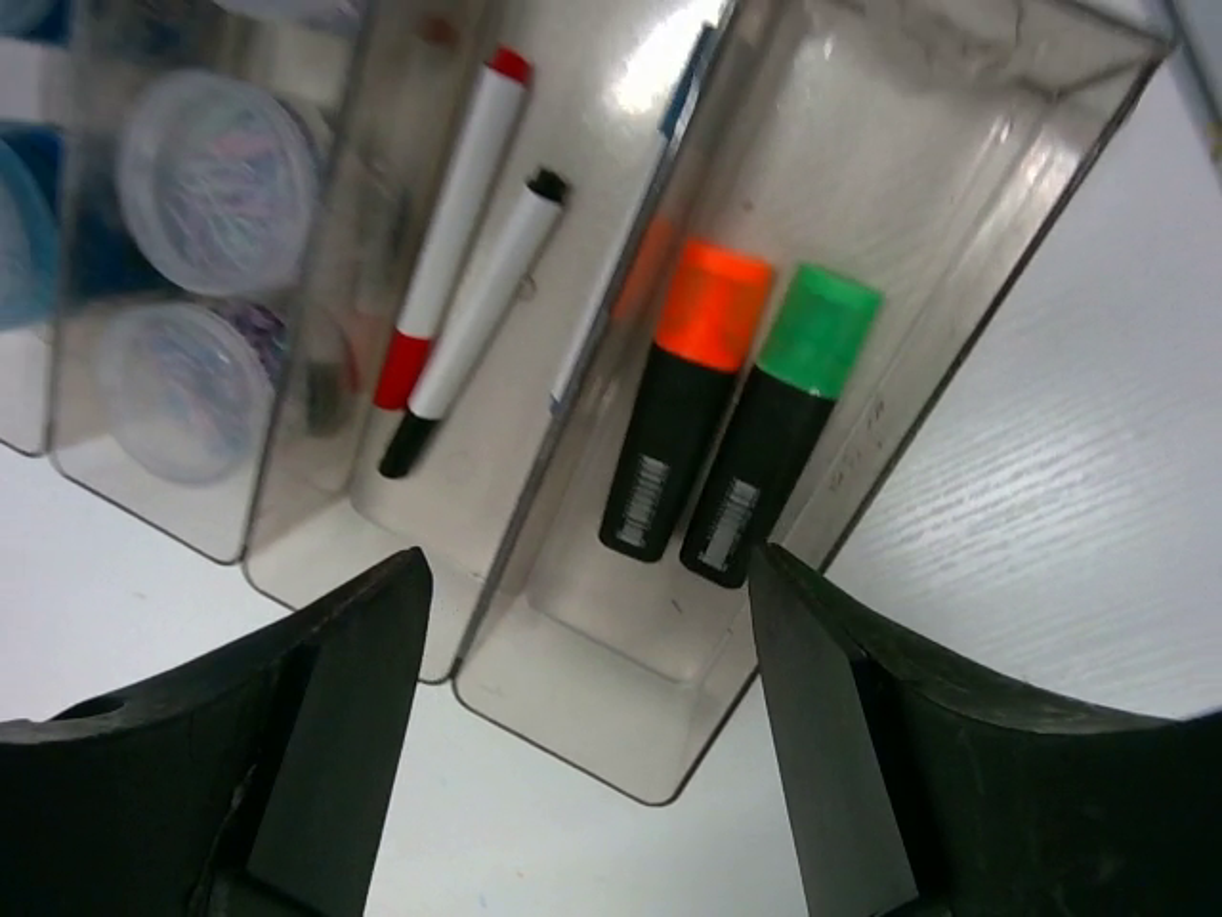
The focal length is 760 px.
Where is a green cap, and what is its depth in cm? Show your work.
Position in the image: (821, 329)
Edges: (794, 387), (842, 277)
Apparent size = √((842 − 794)² + (387 − 277)²) = 120 px
True size ≈ 3.2 cm
Depth = focal length × true size / apparent size = 760 × 3.2 / 120 = 20.3 cm
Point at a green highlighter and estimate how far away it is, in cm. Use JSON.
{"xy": [799, 373], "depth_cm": 21.3}
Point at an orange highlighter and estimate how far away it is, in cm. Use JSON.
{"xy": [718, 291], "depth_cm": 20.9}
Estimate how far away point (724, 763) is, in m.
0.293
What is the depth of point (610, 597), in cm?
27.6
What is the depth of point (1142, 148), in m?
0.191
